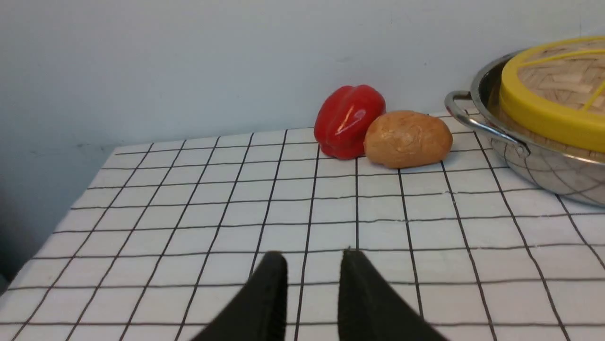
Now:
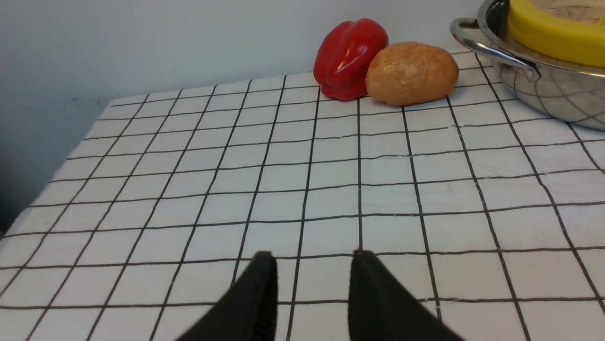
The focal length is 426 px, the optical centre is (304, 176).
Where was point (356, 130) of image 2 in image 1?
[354, 191]
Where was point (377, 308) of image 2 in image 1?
on the gripper
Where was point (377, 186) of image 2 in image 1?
[374, 251]
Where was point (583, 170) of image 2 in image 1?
[570, 244]
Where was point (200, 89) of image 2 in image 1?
[203, 140]
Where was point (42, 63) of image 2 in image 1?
[50, 110]
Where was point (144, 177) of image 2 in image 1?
[147, 232]
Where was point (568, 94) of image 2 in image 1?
[556, 169]
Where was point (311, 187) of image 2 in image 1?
[310, 250]
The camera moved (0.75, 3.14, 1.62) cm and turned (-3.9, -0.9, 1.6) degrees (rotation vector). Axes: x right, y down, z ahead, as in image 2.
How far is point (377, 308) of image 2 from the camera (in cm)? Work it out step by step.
Same point in image 1: it moves with the camera, so can't triangulate
Depth ~ 8.5 cm
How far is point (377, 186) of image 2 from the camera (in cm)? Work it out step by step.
Same point in image 1: (374, 251)
Lens distortion: small
With the camera's turn undone = (374, 251) rotated by (3.9, 0.9, -1.6) degrees = (382, 220)
Parallax in y = 220 - 186 = 34 px
Pixels from centre = 220 - 176 = 44 px
Depth = (focal length * move down - pixels from centre * move ahead) / parallax = (426 * 3.14 - 44 * 1.62) / 34 = (1337.64 - 71.28) / 34 = 1266.36 / 34 = 37.2 cm
